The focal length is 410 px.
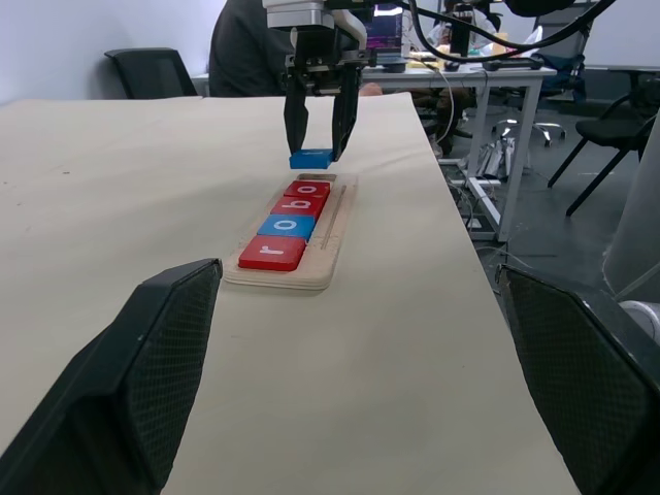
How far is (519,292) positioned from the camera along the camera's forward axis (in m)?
0.092

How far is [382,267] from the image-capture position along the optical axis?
0.224 metres

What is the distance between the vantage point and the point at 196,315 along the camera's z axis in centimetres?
8.4

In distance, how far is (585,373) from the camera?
6.7cm

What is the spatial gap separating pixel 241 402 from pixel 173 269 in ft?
0.224

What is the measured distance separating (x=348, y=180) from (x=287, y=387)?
0.203 meters

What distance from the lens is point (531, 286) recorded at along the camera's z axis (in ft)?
0.285

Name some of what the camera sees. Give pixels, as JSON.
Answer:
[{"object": "desk", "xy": [485, 84]}, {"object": "seated person", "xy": [249, 46]}]

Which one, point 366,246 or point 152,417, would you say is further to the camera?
point 366,246

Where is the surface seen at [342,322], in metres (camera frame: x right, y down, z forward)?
(0.006, 0.033, 0.183)

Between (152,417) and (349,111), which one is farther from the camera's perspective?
(349,111)

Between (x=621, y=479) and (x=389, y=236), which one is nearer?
(x=621, y=479)

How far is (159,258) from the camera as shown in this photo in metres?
0.237

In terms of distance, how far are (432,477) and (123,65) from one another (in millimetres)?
1251

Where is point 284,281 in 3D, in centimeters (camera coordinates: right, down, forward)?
(-2.3, 1.6, 20.5)

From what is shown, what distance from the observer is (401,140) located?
0.451 m

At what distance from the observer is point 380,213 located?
288 millimetres

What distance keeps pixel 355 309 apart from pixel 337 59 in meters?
0.211
